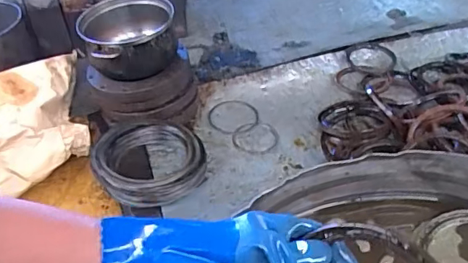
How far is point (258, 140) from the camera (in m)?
1.115
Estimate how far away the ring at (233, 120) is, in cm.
117.5
